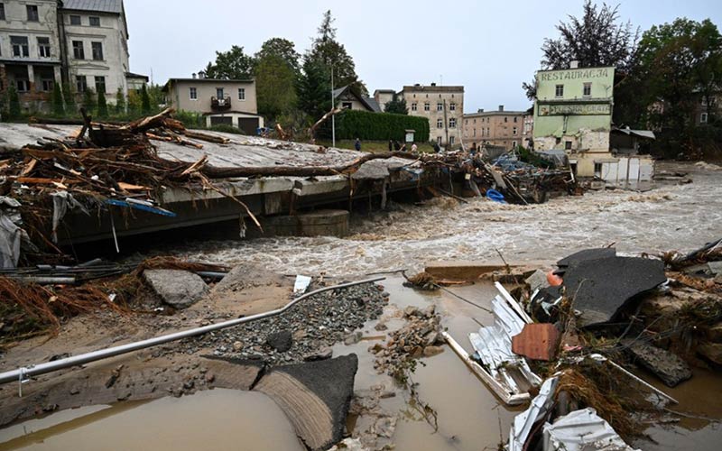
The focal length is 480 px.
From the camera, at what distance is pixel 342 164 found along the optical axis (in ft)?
53.1

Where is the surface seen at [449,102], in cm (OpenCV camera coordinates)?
(1373, -1903, 7350)

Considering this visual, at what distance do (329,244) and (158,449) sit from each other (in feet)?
28.8

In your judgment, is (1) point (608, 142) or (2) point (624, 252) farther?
(1) point (608, 142)

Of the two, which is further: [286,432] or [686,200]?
[686,200]

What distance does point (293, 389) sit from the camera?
14.9ft

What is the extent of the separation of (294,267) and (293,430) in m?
6.15

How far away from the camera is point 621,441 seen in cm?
332

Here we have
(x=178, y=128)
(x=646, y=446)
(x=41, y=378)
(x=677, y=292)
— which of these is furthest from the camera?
(x=178, y=128)

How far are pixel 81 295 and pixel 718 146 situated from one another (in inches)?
2401

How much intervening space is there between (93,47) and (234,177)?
41357 mm

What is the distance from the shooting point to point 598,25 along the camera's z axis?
50.3m

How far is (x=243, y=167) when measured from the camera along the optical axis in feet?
40.9

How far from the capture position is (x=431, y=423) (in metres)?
4.30

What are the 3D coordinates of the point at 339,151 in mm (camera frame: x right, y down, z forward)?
(-999, -3464, 22406)

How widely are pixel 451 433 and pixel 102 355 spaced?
3397 mm

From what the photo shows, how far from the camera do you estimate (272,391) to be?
15.0 ft

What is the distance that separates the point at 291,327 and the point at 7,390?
115 inches

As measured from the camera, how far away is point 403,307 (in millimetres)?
7398

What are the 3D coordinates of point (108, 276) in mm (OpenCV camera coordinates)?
(-3964, 801, 7477)

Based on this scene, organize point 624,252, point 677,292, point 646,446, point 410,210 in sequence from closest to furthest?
point 646,446 → point 677,292 → point 624,252 → point 410,210

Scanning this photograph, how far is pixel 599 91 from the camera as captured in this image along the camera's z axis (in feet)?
141

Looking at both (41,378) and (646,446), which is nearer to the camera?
(646,446)
